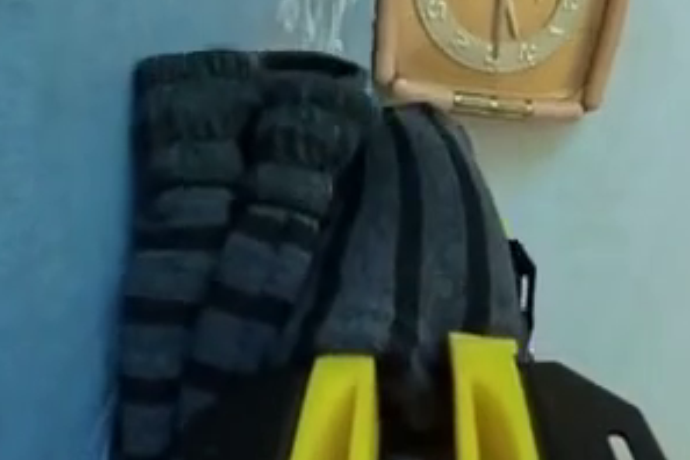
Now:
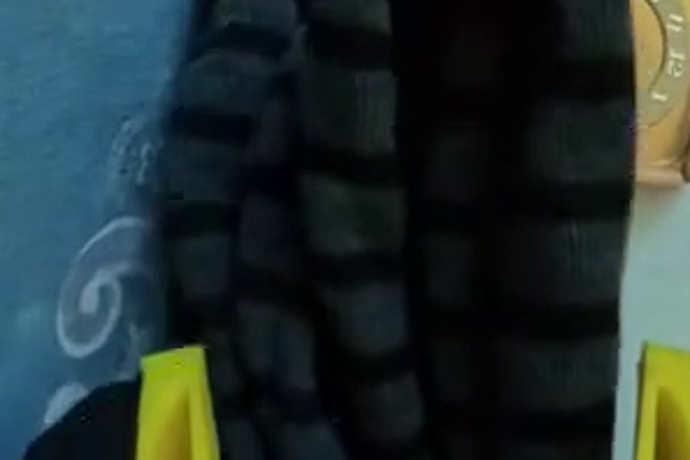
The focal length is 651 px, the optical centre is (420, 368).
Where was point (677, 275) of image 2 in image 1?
[581, 197]
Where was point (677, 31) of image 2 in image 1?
out of view
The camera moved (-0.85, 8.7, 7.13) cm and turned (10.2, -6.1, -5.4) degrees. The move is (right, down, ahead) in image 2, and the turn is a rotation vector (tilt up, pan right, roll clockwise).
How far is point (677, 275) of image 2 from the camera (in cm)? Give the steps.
Same point in image 1: (581, 197)
Lens distortion: too large to triangulate
Depth by eye ≈ 105.3 cm
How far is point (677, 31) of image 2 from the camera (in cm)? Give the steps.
Same point in image 1: out of view, so can't triangulate
Depth by eye ≈ 89.4 cm
